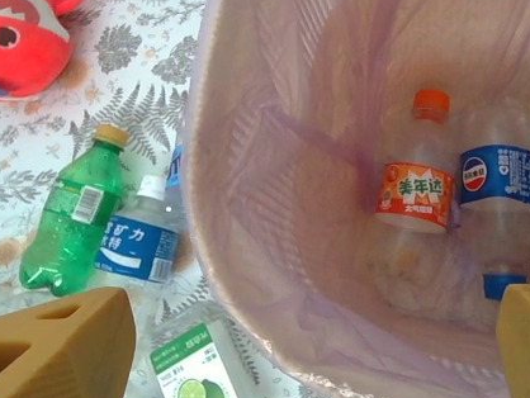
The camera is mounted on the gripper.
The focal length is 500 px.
- Would a coin placed midway between the green bottle at (88, 188) and the orange-label bottle at (417, 190) be on the right of the orange-label bottle at (417, 190) in the photo?
- No.
- Hauling the green bottle at (88, 188) over to the orange-label bottle at (417, 190), which side of the green bottle at (88, 188) is the trailing side, left or right?
- Left.
